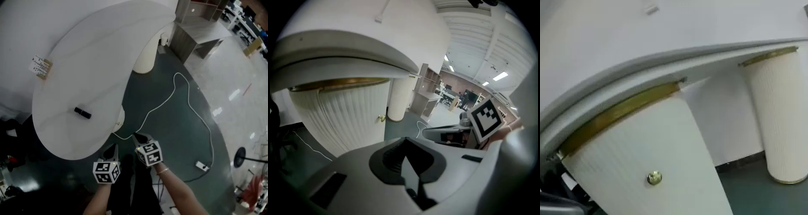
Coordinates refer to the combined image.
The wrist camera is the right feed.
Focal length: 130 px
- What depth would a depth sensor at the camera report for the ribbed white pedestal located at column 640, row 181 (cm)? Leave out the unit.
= 20.2
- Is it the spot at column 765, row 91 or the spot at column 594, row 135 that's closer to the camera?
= spot at column 594, row 135
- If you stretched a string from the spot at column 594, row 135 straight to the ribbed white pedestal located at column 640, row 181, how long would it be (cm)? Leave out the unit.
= 11.0
